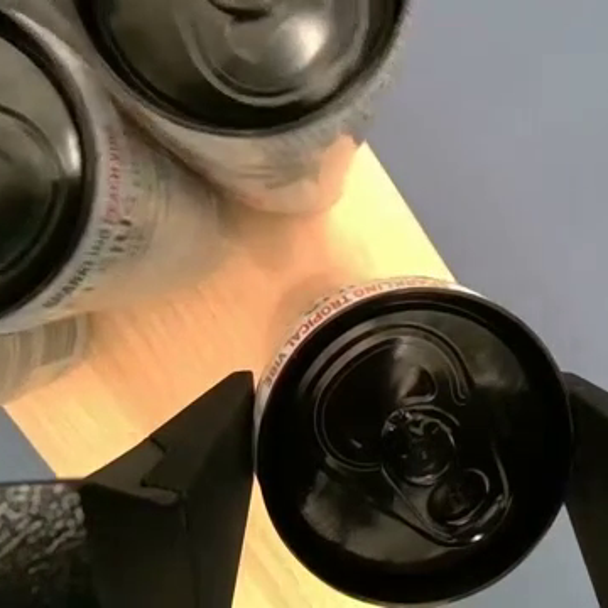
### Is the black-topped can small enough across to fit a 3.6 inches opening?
yep

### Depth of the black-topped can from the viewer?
approx. 3.8 inches

